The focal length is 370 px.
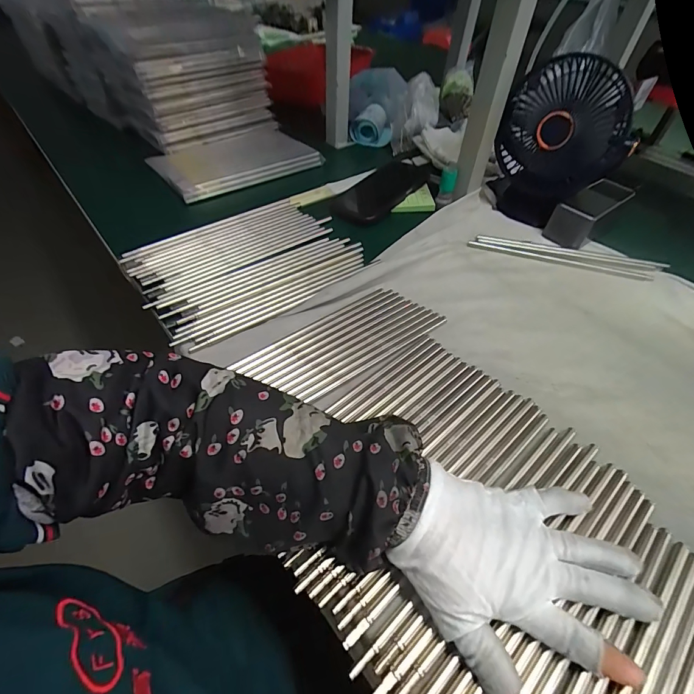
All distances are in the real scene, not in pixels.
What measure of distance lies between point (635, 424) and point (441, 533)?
0.239 metres

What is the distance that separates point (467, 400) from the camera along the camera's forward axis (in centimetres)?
33.9

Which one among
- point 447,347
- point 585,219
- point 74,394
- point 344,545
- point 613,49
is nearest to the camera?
point 74,394

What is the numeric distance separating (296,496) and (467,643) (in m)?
0.124

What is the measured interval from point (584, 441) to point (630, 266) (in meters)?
0.303

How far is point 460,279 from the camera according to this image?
0.459 m

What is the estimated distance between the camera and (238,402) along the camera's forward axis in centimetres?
22.8

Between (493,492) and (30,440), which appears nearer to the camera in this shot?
(30,440)

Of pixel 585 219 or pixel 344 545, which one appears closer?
pixel 344 545

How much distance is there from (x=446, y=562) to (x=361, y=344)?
20.9 centimetres

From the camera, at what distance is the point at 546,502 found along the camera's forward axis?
26.5cm

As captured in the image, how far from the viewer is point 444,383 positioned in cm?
35.1

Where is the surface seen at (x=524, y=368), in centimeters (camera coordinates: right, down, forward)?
(17.7, 2.1, 37.1)

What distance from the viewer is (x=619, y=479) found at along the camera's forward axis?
0.295m

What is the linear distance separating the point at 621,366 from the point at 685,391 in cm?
5.8

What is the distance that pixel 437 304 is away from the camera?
42.6cm

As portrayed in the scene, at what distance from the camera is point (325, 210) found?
21.82 inches

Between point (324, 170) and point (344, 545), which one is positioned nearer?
point (344, 545)

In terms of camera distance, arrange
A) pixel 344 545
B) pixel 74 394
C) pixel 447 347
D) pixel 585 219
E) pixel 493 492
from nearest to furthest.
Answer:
1. pixel 74 394
2. pixel 344 545
3. pixel 493 492
4. pixel 447 347
5. pixel 585 219

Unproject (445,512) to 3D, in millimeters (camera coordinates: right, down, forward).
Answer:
(59, 98, 221)

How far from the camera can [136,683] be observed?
176mm

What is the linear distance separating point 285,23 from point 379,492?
2.205 meters

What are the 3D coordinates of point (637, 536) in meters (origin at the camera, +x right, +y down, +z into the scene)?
(0.208, 0.135, 0.267)
